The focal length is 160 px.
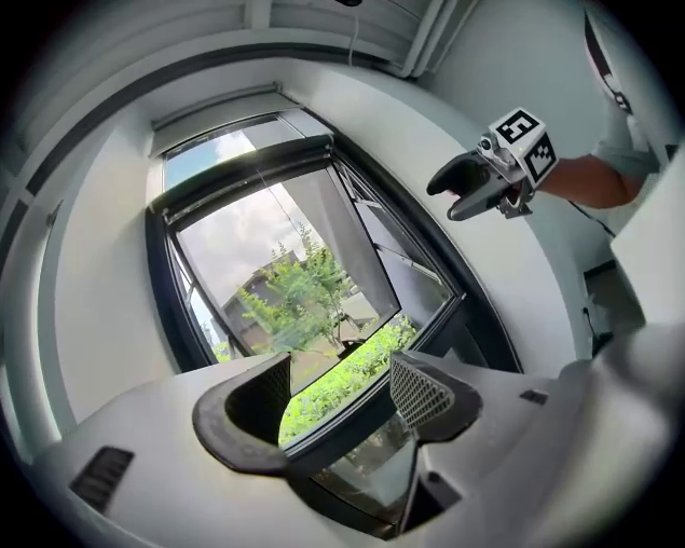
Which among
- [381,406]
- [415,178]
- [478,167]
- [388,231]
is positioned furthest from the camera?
[388,231]

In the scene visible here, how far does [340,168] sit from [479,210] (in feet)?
1.853

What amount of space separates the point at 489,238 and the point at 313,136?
72.8cm

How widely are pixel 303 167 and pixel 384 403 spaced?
811 millimetres

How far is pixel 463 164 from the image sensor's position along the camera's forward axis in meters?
0.190

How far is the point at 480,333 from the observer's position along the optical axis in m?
0.479

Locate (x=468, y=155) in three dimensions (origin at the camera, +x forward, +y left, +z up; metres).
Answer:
(0.180, -0.195, 0.183)

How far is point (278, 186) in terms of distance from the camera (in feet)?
1.825

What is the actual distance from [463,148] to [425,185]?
0.158 m

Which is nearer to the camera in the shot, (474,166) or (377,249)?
(474,166)

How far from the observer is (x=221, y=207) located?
0.478 m

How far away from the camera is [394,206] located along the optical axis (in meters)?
0.513

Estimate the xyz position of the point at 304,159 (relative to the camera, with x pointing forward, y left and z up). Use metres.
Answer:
(0.549, 0.147, 0.447)

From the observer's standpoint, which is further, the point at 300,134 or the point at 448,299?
the point at 300,134

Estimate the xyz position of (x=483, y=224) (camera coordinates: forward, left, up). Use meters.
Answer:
(0.352, -0.385, 0.134)

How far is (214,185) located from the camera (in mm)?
421

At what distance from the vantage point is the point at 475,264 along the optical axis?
432mm

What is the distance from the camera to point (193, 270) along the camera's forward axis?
1.373 feet

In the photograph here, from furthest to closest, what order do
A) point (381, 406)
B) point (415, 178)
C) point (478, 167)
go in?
point (415, 178) > point (381, 406) > point (478, 167)

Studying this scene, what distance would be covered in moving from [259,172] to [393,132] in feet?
1.541

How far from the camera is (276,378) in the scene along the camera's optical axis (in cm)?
9.0

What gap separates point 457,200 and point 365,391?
406mm

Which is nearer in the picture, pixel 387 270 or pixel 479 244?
pixel 479 244
